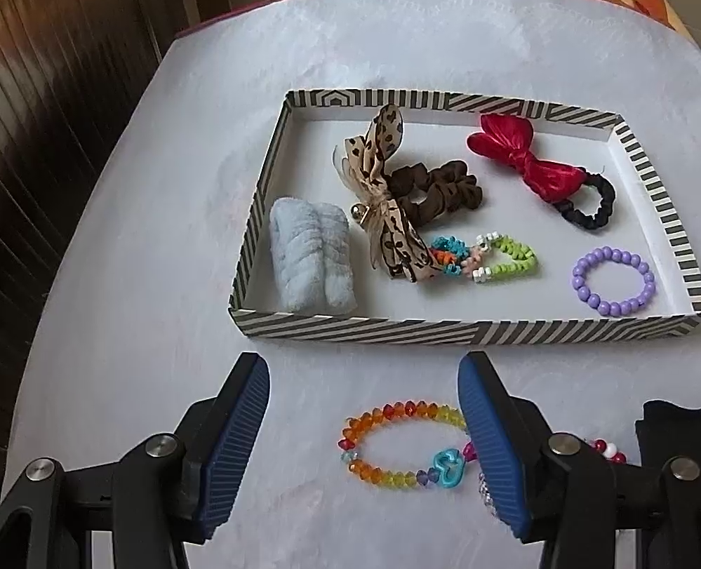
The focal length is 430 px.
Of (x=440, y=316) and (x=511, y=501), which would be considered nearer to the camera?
(x=511, y=501)

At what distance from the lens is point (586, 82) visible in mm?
390

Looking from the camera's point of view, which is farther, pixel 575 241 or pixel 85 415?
pixel 575 241

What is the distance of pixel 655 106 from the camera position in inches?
15.21

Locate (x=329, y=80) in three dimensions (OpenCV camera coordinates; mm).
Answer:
(-22, -204, 399)

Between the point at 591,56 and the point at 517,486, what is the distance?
0.51 m

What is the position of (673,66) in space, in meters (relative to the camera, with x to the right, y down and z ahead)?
(0.429, -0.280, 0.395)

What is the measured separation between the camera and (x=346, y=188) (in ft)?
1.10

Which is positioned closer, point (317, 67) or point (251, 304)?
point (251, 304)

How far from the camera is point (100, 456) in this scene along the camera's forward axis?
8.96 inches

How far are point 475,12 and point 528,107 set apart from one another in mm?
155

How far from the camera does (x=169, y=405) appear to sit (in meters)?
0.25

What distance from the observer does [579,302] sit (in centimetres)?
27.5

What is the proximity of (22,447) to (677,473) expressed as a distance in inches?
13.69

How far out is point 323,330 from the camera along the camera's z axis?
0.25 m

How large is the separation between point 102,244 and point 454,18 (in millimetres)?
426

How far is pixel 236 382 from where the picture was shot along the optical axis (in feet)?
0.34

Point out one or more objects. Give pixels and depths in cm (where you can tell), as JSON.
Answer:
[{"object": "purple bead bracelet", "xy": [612, 283]}, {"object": "striped tray", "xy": [464, 330], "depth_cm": 24.1}, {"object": "rainbow bead bracelet", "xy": [403, 446]}, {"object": "white worktop", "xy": [141, 342], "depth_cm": 27.1}]
